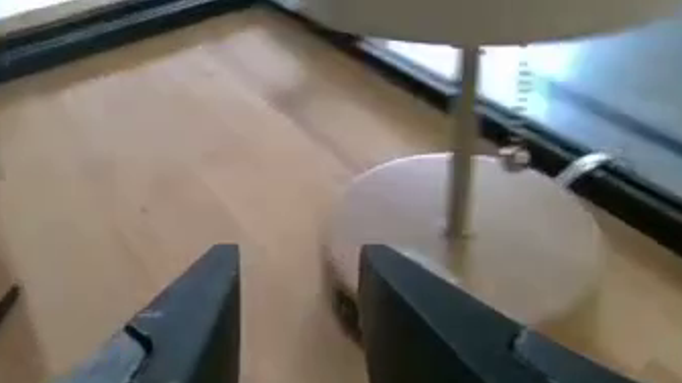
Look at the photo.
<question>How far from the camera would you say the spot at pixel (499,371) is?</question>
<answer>6.9 centimeters.</answer>
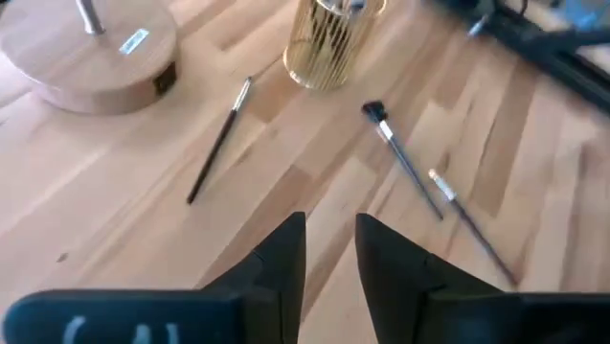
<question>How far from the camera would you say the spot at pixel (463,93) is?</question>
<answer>42.2 centimeters.</answer>
